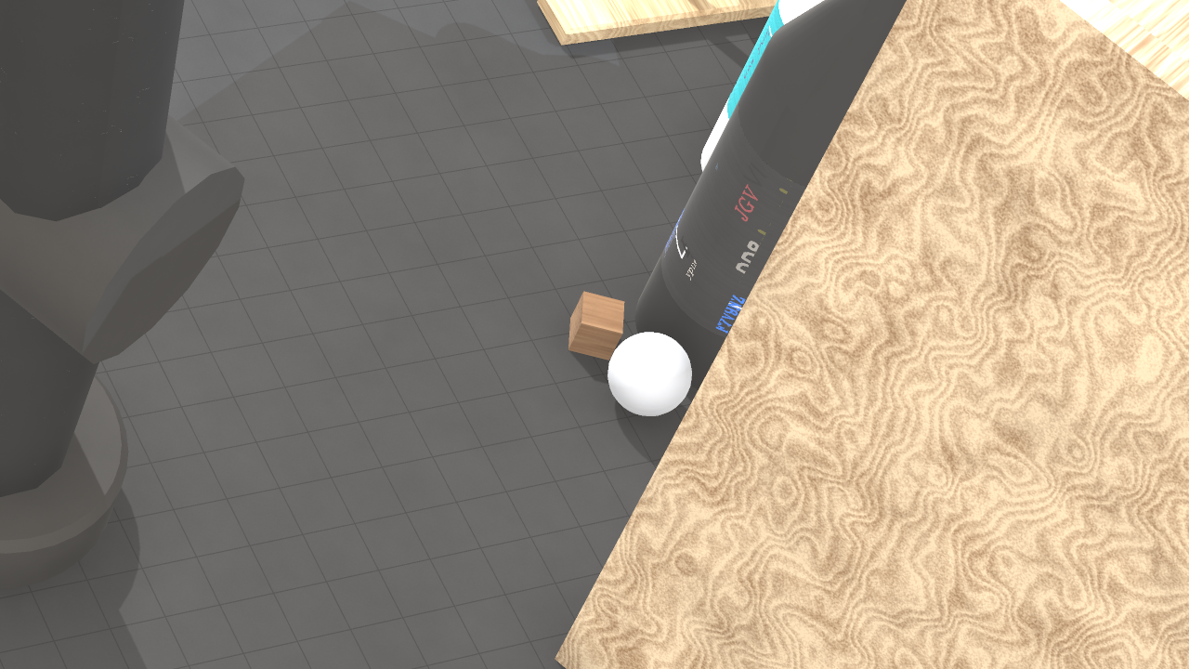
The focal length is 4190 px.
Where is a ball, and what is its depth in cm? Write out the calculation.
Location: (649, 373)
Endpoints: (620, 403), (679, 344)
Apparent size = sqrt((679 - 620)**2 + (403 - 344)**2) = 83 px
Physical size ~ 3.9 cm
Depth = focal length * physical size / apparent size = 4190 * 3.9 / 83 = 196.9 cm
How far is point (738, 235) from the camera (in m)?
1.935
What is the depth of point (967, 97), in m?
1.570
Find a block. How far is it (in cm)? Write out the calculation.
Location: (596, 325)
Endpoints: (589, 354), (603, 296)
Apparent size = sqrt((603 - 589)**2 + (354 - 296)**2) = 60 px
Physical size ~ 2.8 cm
Depth = focal length * physical size / apparent size = 4190 * 2.8 / 60 = 195.5 cm
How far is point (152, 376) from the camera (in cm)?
190.7
